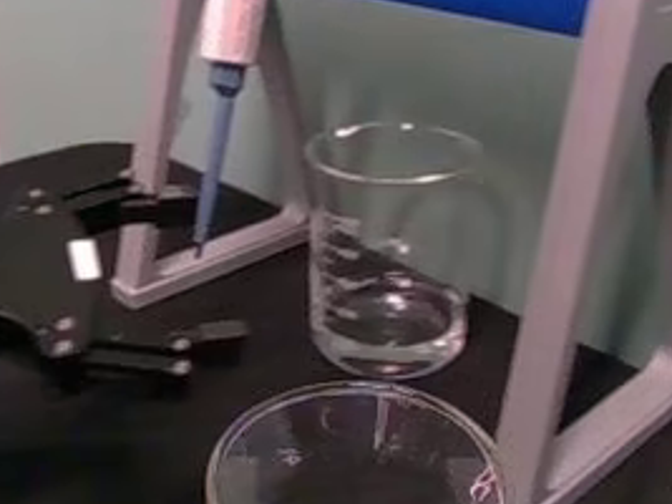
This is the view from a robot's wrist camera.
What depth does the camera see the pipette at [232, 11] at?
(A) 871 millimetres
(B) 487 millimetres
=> B
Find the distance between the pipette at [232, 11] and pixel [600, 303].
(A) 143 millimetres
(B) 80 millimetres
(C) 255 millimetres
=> C
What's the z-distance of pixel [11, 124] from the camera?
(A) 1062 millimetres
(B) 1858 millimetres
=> A
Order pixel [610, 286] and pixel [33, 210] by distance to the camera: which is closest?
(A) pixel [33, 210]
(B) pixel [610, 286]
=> A
